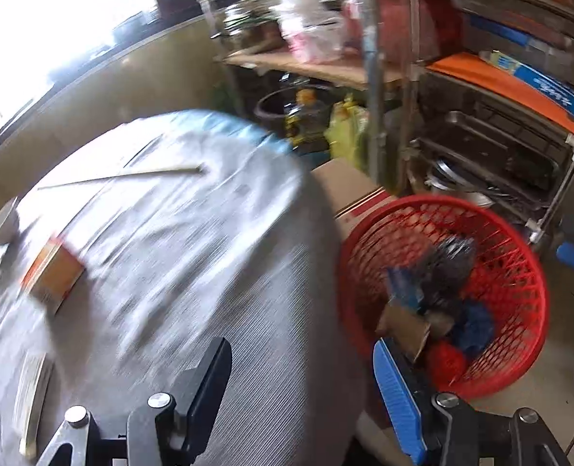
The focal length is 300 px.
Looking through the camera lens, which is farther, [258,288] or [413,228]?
[413,228]

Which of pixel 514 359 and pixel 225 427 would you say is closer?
pixel 225 427

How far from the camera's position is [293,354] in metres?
0.19

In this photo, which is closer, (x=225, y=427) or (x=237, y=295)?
(x=225, y=427)

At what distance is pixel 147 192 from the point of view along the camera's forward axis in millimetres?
368

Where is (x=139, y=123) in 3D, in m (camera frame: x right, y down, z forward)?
(-0.323, -0.248, 0.561)

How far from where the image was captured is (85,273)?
29.8cm

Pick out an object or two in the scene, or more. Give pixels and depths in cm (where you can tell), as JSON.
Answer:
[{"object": "small orange cardboard box", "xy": [54, 274], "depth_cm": 26.5}, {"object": "grey-clothed table", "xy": [205, 274], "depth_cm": 25.6}, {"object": "red plastic mesh basket", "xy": [517, 274]}]

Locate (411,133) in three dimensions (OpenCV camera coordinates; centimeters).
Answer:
(24.8, -20.8, 53.9)

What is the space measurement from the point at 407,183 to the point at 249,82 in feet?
2.52

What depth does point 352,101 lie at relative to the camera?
27.07 inches

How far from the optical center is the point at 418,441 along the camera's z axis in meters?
0.06

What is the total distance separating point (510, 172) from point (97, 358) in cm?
71.1

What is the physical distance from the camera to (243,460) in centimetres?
15.2

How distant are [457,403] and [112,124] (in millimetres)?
1641

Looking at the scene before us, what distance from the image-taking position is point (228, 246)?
10.64 inches

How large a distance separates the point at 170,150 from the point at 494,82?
1.733 feet

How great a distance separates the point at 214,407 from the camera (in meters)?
0.08
